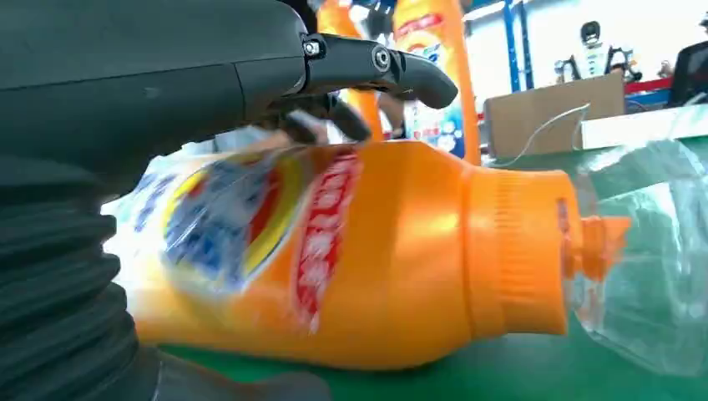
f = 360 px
Q: I need to know if point [436, 125] is closer than 0.17 metres to the camera. Yes or no?
A: No.
Q: I need to know if point [487, 134] is closer than 1 metre to the camera. Yes or no?
A: Yes.
Q: I need to know if point [465, 64] is closer than 1 metre to the camera. Yes or no?
A: Yes.
Q: how far point [436, 125] from point [465, 64]
Roughly is fine.
A: About 0.08 metres.
